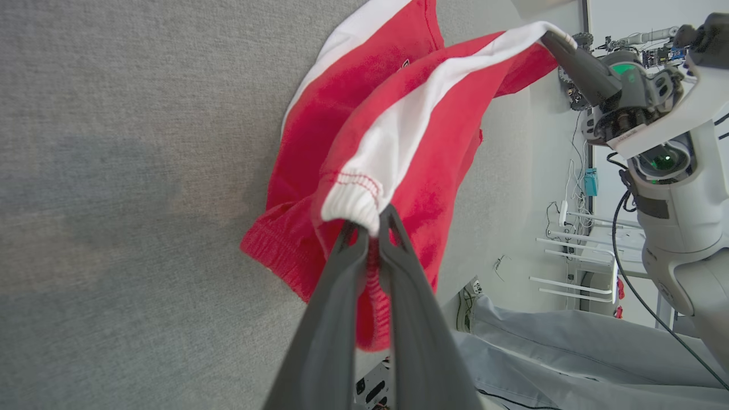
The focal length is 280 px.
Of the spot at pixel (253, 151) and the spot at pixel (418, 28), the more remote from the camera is the spot at pixel (418, 28).
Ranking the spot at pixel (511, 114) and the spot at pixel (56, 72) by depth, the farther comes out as the spot at pixel (511, 114).
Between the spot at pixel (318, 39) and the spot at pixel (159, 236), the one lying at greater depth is the spot at pixel (318, 39).
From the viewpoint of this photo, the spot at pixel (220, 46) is 16.1 centimetres away.
